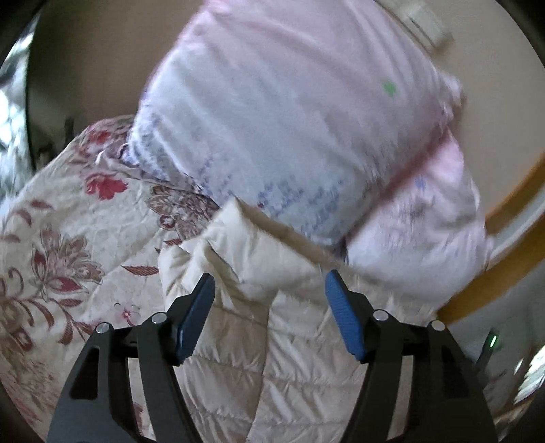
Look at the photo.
Input: dist the spot at x=203, y=337 to the cream quilted jacket at pixel x=300, y=340 (inches)?
Output: 3.9 inches
Input: closest to cam between the spot at x=251, y=43 and the spot at x=303, y=209?
Output: the spot at x=251, y=43
Input: The cream quilted jacket at pixel x=300, y=340 — depth (inches)?
Output: 7.6 inches
Input: Please report the distance between the lens and the spot at x=200, y=204. (in inches)
Output: 11.4 inches
